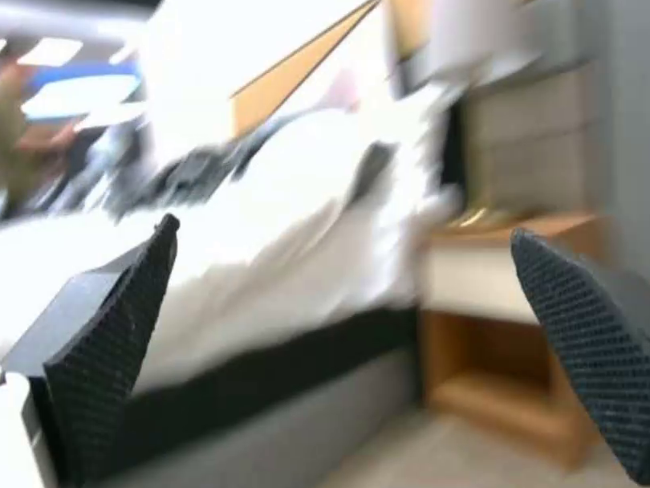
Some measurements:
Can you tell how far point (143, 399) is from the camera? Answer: around 70.9 centimetres
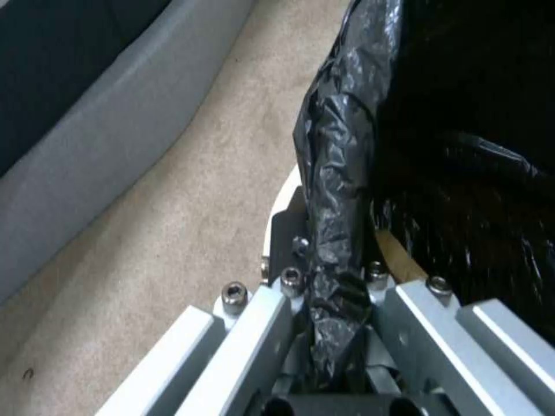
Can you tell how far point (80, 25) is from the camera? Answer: around 43.9 centimetres
